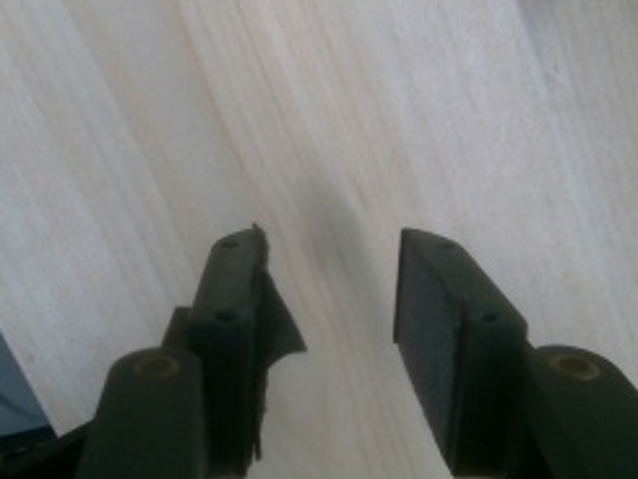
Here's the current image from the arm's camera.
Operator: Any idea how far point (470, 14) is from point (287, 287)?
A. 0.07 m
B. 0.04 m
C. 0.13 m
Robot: A.
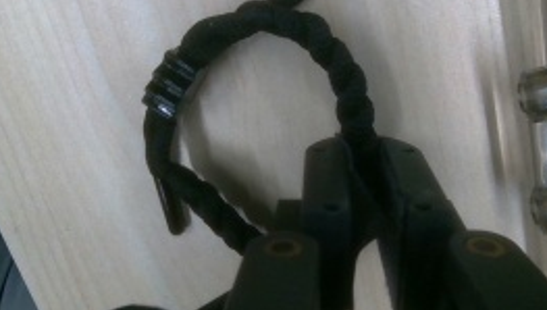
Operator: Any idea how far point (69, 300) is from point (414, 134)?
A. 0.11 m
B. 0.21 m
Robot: A.
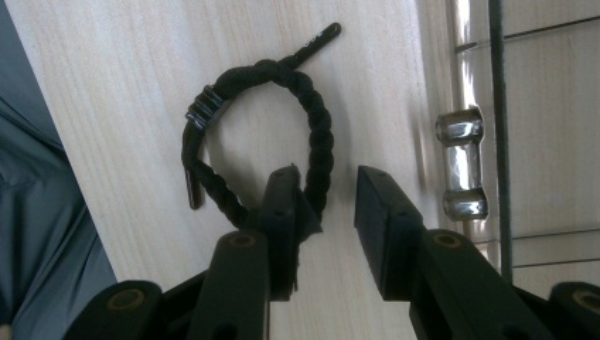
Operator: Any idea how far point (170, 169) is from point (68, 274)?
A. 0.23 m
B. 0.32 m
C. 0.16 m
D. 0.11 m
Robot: C.
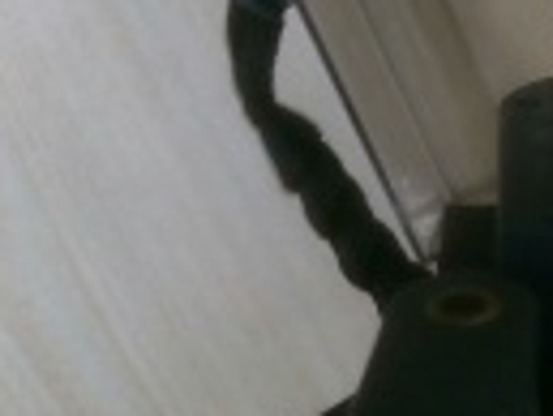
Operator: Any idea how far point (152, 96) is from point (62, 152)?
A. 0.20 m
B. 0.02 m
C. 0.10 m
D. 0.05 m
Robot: B.
